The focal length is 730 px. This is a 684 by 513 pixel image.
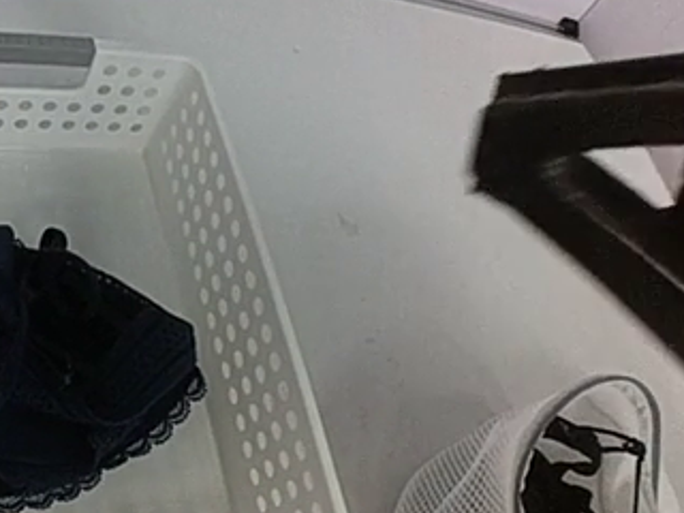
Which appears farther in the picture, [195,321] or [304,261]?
[304,261]

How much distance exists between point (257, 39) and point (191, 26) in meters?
0.058

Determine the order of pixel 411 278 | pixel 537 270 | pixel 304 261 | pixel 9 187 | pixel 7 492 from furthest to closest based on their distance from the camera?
pixel 537 270
pixel 411 278
pixel 304 261
pixel 9 187
pixel 7 492

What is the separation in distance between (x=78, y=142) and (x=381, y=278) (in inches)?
8.74

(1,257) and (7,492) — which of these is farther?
(1,257)

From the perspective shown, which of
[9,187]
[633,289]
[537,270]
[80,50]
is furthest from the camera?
[537,270]

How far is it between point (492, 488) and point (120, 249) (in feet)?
0.802

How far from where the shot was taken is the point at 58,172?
0.415 m

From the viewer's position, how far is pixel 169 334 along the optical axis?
1.022 feet

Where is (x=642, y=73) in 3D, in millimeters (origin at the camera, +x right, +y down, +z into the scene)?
(79, -45, 176)

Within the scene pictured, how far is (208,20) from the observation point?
0.557m

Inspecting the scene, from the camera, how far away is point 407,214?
550mm

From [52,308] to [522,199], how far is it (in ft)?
0.844

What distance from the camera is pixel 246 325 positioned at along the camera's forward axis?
1.198 ft

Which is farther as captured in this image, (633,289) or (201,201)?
(201,201)

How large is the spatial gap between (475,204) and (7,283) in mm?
394

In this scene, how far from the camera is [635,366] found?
0.604 meters

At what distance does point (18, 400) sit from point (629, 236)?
0.815ft

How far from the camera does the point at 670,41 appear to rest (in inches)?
33.28

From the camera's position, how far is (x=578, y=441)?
1.302ft

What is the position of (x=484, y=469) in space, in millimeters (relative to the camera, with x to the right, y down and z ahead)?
(74, 106, 356)

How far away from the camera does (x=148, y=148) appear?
0.453 m

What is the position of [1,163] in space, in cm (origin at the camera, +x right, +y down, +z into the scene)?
(-20.1, -5.4, 39.6)
